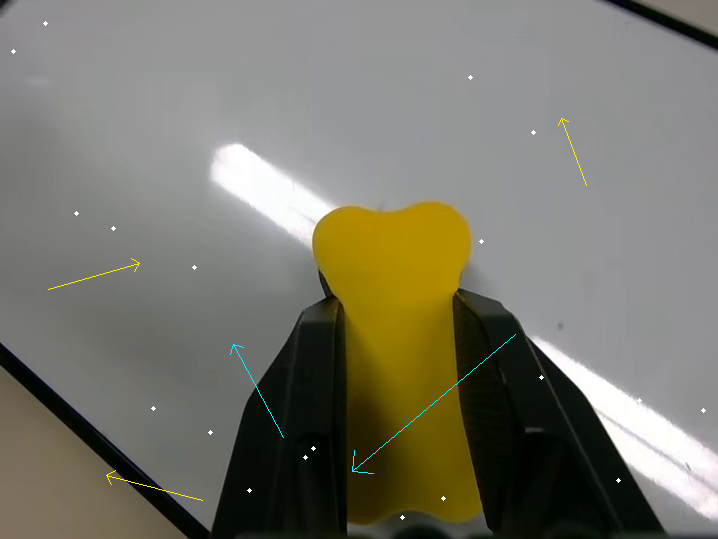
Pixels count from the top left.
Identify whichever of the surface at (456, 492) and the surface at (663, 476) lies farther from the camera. The surface at (663, 476).
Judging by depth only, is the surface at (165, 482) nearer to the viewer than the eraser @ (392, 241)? No.
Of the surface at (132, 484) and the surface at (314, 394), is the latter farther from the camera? No.
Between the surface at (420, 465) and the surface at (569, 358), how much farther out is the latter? 3.4 cm.
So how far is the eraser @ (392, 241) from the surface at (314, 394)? 4.5 cm.
